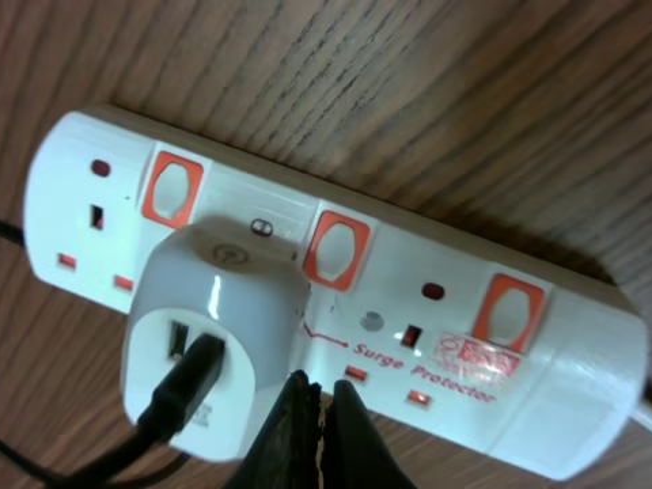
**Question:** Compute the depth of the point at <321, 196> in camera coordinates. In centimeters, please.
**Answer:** 13.2 centimeters from the camera.

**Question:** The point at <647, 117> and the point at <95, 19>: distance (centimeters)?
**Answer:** About 17.0 centimeters.

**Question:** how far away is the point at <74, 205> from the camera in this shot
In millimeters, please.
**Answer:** It's 141 millimeters away.

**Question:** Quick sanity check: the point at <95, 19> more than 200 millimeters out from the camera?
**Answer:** no

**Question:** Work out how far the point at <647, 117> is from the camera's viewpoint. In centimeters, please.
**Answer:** Approximately 11.9 centimeters.

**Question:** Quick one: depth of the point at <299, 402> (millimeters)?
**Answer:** That's 80 millimeters.

